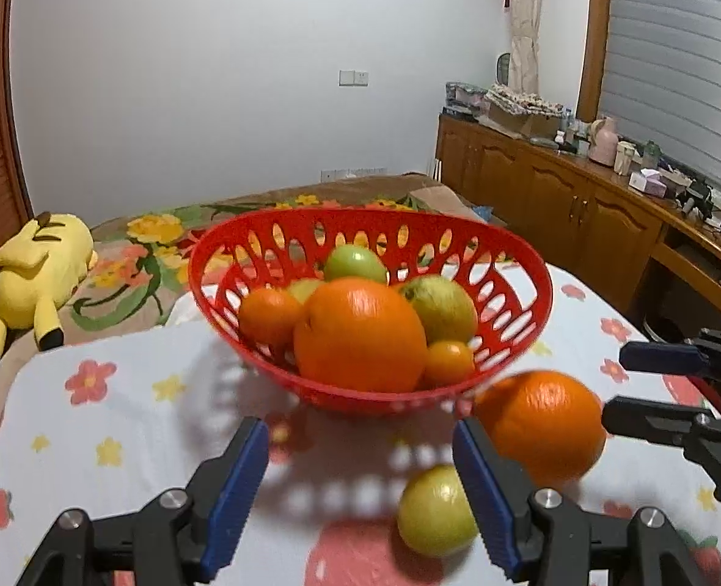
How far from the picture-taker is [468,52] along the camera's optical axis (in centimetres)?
197.3

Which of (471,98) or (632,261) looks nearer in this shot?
(632,261)

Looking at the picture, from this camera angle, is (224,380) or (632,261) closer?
(224,380)

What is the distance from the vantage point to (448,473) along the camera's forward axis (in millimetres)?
176

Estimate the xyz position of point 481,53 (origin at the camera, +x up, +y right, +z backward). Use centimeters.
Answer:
(158.3, 77.5, -199.8)

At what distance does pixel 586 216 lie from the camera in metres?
1.351

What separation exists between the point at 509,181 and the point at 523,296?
1.574m

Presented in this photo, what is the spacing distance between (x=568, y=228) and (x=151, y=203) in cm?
211.6

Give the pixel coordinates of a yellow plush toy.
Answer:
[40,276]

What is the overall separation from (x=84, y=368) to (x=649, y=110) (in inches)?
85.72

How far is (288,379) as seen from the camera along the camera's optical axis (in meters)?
0.167

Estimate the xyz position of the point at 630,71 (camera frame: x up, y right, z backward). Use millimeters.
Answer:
(1175, 1352, -1286)

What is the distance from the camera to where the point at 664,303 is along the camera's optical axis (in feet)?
4.401

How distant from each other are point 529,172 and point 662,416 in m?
1.765

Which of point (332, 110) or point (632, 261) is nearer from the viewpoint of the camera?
point (632, 261)

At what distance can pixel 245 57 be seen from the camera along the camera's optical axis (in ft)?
5.239

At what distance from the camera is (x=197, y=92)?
1602 mm

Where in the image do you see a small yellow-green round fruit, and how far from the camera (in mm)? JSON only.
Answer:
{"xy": [434, 511], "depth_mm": 160}

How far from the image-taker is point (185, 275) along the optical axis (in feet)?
3.016

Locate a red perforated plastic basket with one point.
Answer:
(514, 282)
